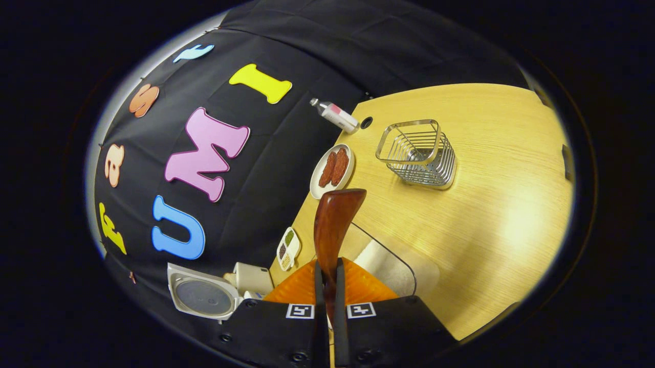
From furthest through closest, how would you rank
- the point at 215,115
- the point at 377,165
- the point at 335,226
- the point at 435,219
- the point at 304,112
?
1. the point at 304,112
2. the point at 215,115
3. the point at 377,165
4. the point at 435,219
5. the point at 335,226

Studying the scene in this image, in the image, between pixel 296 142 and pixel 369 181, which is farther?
pixel 296 142

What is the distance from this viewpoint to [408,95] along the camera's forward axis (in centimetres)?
37.3

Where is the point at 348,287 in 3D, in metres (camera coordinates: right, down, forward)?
(0.012, 0.072, 0.085)

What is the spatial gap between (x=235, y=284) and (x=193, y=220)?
14.07 inches

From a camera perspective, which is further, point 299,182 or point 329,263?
point 299,182

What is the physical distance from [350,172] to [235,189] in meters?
0.468

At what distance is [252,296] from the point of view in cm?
29.6

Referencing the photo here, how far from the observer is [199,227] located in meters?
0.530

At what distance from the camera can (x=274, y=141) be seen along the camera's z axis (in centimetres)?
62.2

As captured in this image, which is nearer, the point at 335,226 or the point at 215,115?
the point at 335,226

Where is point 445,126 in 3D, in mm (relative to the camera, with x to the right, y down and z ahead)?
(239, -143, 249)

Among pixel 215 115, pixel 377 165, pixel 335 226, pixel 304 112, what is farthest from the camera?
pixel 304 112

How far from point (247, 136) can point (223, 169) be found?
0.181 m

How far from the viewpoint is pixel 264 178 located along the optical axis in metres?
0.635

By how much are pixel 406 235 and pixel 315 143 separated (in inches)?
23.08

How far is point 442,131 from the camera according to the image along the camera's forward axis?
0.829ft

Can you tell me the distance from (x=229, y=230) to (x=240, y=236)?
6.2 centimetres

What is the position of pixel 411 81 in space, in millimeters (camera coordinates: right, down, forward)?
(410, -601, 568)

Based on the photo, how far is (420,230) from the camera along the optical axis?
0.228m

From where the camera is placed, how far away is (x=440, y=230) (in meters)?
0.200

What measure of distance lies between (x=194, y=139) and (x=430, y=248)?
818 millimetres

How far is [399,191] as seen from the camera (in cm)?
29.9
